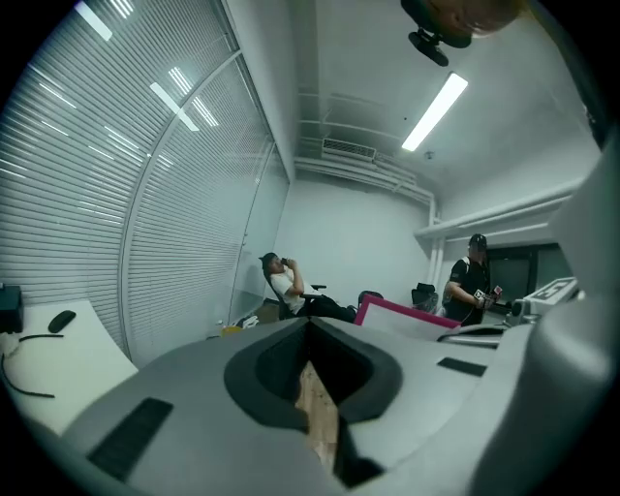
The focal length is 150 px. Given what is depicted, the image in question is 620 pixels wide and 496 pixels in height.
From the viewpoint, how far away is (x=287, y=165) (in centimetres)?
208.2

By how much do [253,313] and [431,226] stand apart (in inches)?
128.50

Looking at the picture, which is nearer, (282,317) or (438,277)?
(282,317)

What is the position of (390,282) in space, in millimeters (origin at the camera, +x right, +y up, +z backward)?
(1493, -671, -2447)

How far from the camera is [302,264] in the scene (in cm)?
249.1

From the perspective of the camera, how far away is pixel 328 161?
2274 mm

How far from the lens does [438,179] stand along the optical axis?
214.5cm

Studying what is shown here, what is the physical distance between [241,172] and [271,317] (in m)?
1.983

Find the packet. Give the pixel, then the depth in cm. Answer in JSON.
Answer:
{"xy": [412, 321], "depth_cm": 13.1}

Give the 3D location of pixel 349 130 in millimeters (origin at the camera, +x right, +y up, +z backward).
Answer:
(669, 1981, -2053)

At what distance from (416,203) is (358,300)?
2.398 metres

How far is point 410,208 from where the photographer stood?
8.532 feet

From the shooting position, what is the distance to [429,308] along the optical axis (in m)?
1.858

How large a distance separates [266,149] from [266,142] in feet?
0.245

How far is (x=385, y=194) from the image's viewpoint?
2.635m

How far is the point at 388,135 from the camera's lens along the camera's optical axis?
162.0 cm

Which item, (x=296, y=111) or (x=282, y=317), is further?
(x=296, y=111)
